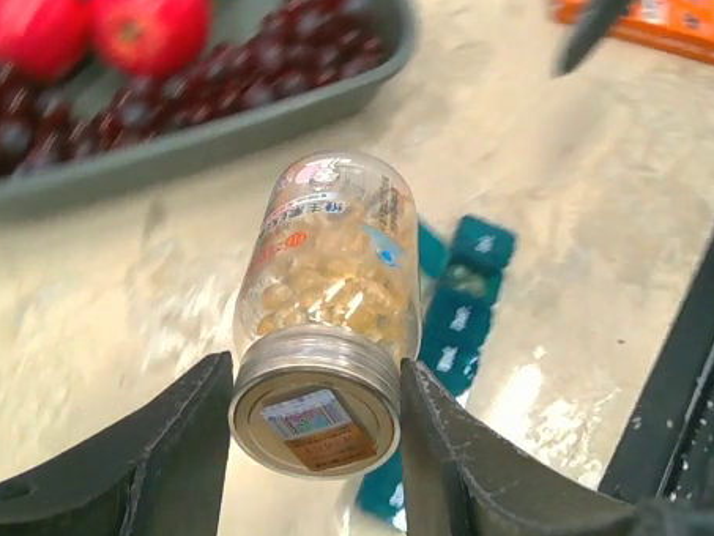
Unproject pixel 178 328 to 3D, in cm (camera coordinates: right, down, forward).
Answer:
(-11.0, 3.7, 37.8)

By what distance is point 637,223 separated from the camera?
0.46 meters

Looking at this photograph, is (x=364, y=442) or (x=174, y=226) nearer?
(x=364, y=442)

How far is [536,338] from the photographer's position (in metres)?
0.41

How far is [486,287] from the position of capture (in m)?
0.41

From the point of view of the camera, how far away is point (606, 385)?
0.41 meters

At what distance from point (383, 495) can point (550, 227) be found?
0.751 feet

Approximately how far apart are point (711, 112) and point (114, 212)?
0.48 meters

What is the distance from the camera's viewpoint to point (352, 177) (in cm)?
18.2

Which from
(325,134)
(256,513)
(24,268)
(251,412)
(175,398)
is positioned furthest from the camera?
(325,134)

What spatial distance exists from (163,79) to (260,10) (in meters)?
0.12

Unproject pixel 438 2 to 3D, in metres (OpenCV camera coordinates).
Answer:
(0.069, -0.225, 0.519)

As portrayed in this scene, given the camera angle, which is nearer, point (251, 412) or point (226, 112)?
point (251, 412)

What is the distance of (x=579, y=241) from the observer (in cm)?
44.8

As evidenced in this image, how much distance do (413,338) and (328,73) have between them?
0.954 feet

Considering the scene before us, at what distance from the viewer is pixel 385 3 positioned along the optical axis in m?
0.45

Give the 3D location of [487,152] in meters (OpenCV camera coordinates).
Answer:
(0.099, -0.088, 0.466)

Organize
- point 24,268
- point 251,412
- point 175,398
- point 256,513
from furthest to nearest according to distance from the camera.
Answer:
point 24,268 > point 256,513 > point 251,412 > point 175,398

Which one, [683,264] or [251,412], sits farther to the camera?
[683,264]

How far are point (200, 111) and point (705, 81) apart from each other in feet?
1.41

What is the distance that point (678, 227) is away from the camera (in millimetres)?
466

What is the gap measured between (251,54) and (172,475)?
1.181ft

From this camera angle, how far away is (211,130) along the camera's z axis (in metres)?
0.36
